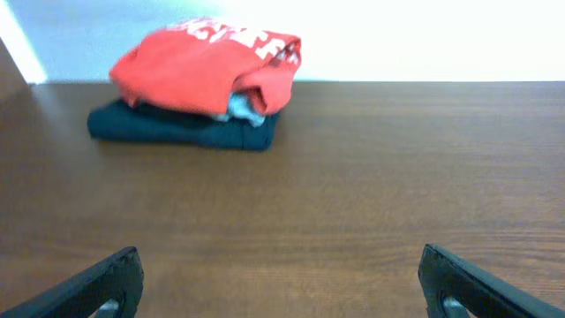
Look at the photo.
Input: Need the farther of the spot at column 426, row 275 and the spot at column 24, row 185 from the camera.
[A] the spot at column 24, row 185 [B] the spot at column 426, row 275
Output: A
Input: Find out if the shirt @ column 207, row 75 is farther than 20cm from the camera
[A] No [B] Yes
Output: B
Input: Of the spot at column 272, row 180 and the spot at column 296, row 142, is the latter farther from the camera?
[A] No [B] Yes
Output: B
Input: Is the gap between the camera and the spot at column 161, row 227 smaller than 10cm?
[A] Yes [B] No
Output: B
Input: Distance of the spot at column 443, row 71 from the lens?
[A] 56.4cm [B] 28.1cm
Output: A
Input: The spot at column 64, row 241 is how far from the camera?
[A] 27.5cm [B] 14.8cm
Output: A
